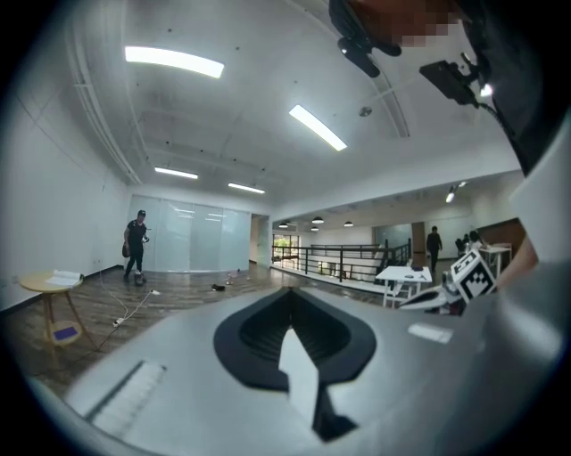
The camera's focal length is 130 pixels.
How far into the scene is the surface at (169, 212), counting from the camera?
About 3361 millimetres from the camera.

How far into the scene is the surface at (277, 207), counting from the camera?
About 5334 millimetres from the camera.

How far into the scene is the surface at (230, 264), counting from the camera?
About 4369 millimetres from the camera.

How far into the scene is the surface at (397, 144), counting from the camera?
About 2214 millimetres from the camera.

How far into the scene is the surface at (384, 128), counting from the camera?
About 2190 millimetres from the camera.

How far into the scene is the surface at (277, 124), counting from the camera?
About 2500 millimetres from the camera.

